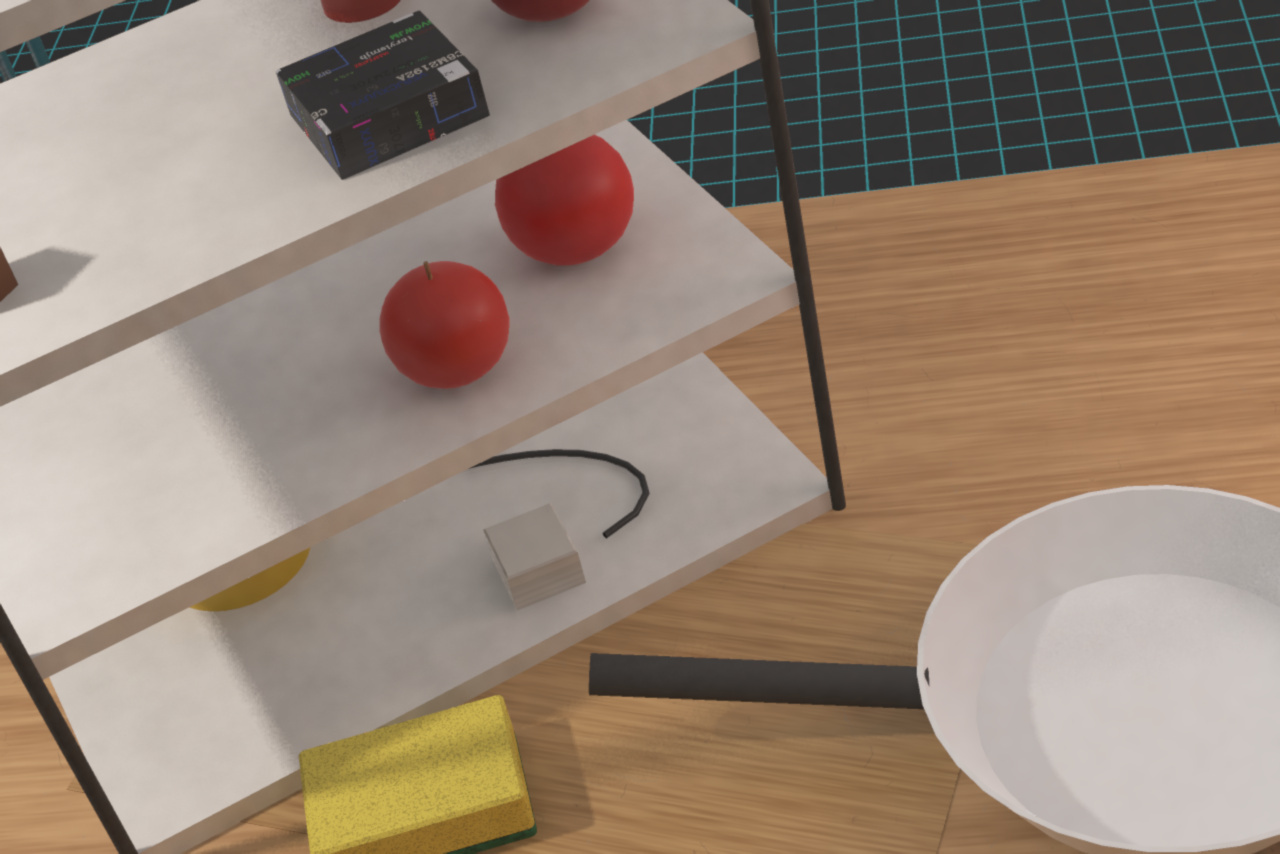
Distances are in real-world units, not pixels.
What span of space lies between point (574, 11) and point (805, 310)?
0.675ft

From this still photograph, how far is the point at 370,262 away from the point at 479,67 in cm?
19.7

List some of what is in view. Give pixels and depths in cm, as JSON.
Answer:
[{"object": "box", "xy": [382, 94], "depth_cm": 97.9}]

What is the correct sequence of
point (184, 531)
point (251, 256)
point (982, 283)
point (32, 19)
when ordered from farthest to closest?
1. point (982, 283)
2. point (184, 531)
3. point (251, 256)
4. point (32, 19)

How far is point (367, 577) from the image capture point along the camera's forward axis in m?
1.232

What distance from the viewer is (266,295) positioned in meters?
1.191

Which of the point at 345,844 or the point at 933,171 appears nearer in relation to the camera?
the point at 345,844

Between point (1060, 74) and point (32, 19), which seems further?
point (1060, 74)

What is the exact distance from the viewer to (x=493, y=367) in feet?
3.634

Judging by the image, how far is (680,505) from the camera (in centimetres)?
123.1

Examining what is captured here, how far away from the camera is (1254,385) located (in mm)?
1243

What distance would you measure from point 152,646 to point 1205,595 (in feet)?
1.948

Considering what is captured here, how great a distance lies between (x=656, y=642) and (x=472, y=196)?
281mm

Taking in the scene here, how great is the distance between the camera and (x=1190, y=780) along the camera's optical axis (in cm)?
103.9

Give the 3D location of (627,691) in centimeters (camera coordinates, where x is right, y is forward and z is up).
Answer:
(-0.6, 106.9, -13.4)

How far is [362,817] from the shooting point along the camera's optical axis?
107.4 cm

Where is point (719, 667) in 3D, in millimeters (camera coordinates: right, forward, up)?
(40, 1068, -122)

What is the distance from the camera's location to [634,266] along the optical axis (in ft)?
3.776
